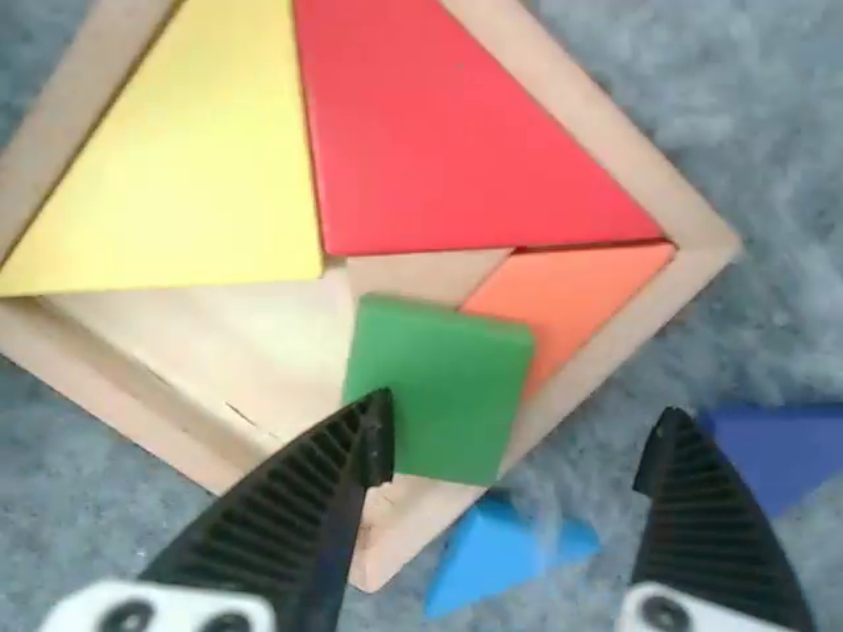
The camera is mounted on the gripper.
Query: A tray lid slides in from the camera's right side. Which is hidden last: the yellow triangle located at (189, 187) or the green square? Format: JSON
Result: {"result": "the yellow triangle"}
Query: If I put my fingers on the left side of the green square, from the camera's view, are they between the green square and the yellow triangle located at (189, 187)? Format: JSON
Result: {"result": "yes"}
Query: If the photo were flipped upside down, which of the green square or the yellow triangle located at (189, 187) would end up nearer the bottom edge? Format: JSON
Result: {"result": "the yellow triangle"}
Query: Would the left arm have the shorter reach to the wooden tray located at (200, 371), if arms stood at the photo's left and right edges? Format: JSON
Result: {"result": "yes"}
